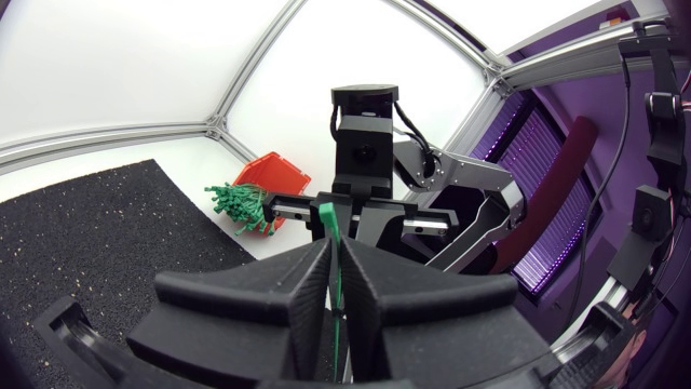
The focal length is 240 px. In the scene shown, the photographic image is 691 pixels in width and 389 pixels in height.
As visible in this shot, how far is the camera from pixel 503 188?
13.12 inches

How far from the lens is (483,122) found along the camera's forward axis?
2.169ft

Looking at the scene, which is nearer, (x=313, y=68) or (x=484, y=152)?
(x=313, y=68)

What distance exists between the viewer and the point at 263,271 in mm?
54

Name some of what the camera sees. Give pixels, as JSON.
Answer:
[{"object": "strip", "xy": [327, 213]}]

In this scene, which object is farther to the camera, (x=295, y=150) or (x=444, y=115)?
(x=295, y=150)

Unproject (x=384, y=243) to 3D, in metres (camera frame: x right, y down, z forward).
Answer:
(0.039, 0.053, 0.184)

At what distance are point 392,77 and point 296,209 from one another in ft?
2.090

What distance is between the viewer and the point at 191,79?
57.5 cm

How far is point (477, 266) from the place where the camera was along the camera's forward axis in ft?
3.832

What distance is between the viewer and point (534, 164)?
6.658 ft

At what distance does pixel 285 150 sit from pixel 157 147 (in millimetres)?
418

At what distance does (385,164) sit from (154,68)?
582mm

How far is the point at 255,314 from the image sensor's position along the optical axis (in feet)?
0.117

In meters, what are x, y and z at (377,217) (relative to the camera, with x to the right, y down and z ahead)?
(0.029, 0.029, 0.168)

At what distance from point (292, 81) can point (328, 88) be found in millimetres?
127

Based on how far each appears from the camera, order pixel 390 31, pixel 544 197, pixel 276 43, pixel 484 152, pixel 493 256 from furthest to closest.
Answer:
pixel 484 152 > pixel 544 197 > pixel 493 256 > pixel 276 43 > pixel 390 31

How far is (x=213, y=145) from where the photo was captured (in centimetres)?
75.4
